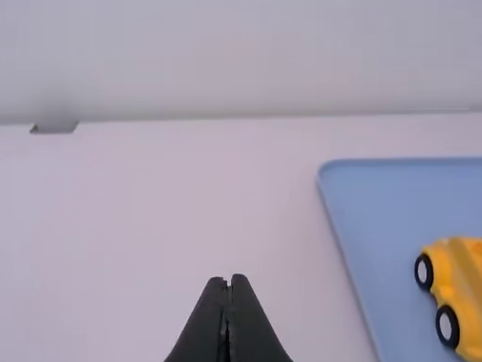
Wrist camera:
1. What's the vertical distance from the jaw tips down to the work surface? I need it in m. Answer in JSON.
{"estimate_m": 0.187}
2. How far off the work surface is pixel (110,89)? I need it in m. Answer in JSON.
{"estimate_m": 0.040}
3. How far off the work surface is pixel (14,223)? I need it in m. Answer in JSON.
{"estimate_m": 0.000}
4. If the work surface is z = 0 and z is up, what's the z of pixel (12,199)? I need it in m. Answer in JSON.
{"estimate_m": 0.000}
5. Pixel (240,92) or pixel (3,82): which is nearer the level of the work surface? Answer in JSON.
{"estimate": "pixel (240,92)"}
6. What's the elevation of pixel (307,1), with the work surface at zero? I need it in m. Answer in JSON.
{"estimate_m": 0.161}
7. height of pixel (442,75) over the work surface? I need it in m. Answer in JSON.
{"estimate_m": 0.052}
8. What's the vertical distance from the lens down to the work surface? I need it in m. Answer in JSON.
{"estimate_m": 0.269}
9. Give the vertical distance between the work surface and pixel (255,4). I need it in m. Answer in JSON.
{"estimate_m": 0.159}
